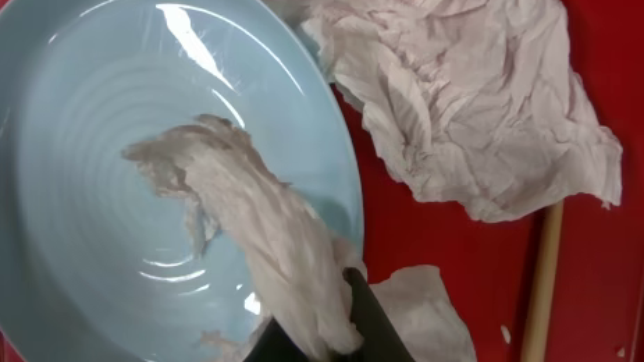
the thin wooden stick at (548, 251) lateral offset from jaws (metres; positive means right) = 0.072
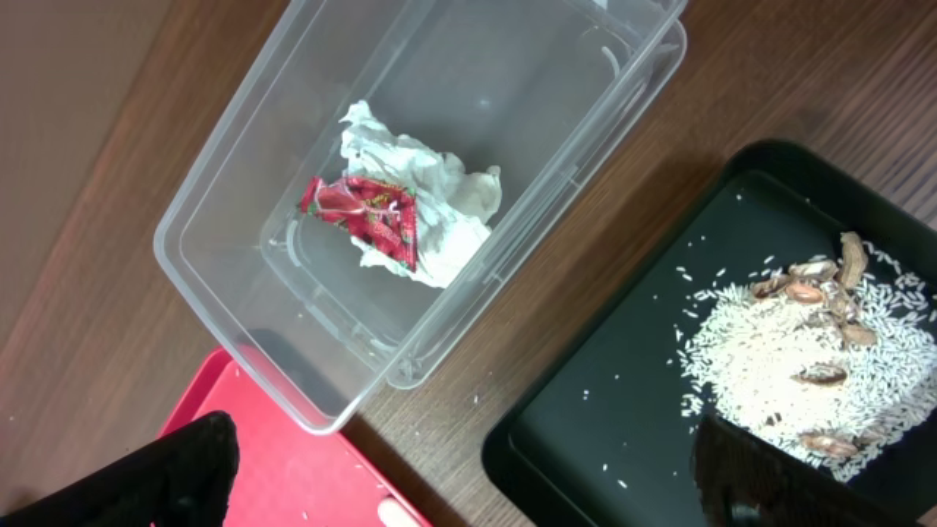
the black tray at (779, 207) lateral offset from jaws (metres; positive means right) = 0.191
